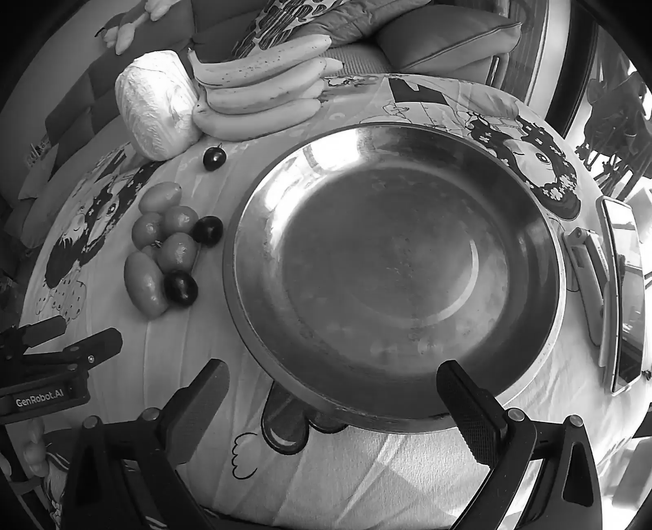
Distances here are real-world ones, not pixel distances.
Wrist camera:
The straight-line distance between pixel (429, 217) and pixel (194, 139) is 33.4 centimeters.
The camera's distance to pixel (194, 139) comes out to 27.7 centimeters.
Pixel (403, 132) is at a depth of 18.8 centimeters.
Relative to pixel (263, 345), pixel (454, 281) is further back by 3.4 centimeters.
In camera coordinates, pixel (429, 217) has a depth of 18.3 centimeters.
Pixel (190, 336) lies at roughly 16.2 centimeters from the camera.
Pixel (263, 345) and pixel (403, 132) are 20.8 centimeters apart.
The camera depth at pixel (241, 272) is 15.1 centimeters.
